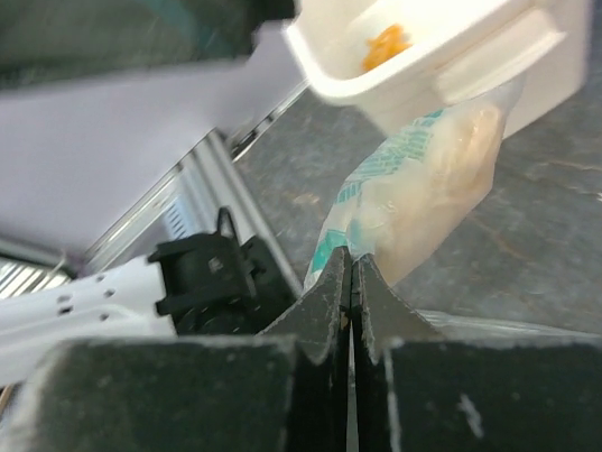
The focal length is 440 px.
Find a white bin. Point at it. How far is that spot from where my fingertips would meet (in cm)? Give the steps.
Where the fingertips would meet: at (350, 258), depth: about 14.9 cm
White bin: at (489, 8), depth: about 26.4 cm
Forward = object depth - fingertip depth = 26.4 - 14.9 = 11.5 cm
Right of the fingertips: about 8.2 cm
Down from the fingertips: about -13.8 cm
Total distance = sqrt(forward^2 + right^2 + down^2) = sqrt(11.5^2 + 8.2^2 + (-13.8)^2) = 19.7 cm
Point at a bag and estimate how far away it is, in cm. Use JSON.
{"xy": [407, 196], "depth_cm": 15.4}
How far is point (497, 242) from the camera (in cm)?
38.9
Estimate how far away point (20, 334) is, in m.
0.29
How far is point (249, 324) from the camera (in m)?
0.36
